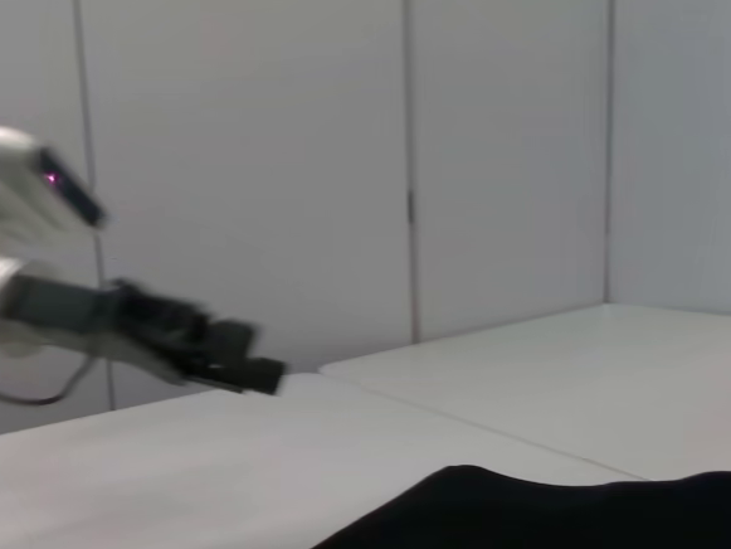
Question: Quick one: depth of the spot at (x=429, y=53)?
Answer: 1.037 m

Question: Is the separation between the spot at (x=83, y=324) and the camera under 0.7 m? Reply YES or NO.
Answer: YES

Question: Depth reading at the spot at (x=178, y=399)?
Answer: 0.843 m

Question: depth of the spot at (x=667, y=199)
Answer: 1.163 m

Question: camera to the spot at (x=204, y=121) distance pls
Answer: 0.903 m

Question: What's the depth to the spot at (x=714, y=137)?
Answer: 1.090 m

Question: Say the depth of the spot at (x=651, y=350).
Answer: 0.955 m

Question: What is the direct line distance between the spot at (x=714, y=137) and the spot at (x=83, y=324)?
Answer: 0.957 m

